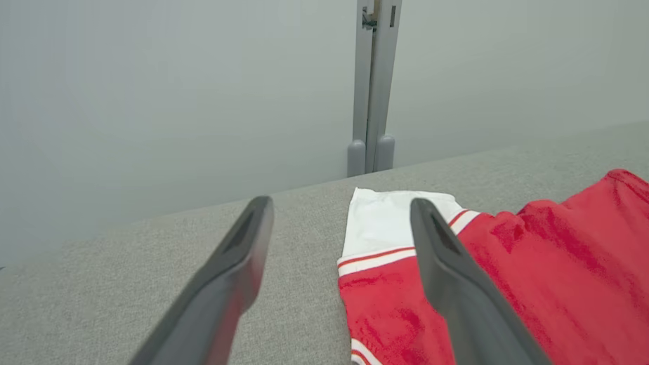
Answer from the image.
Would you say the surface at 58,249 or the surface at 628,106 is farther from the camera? surface at 628,106
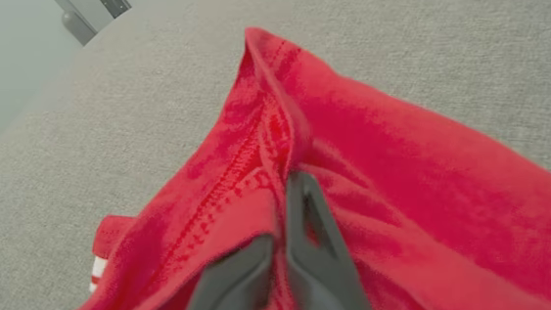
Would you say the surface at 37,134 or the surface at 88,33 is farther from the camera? surface at 88,33
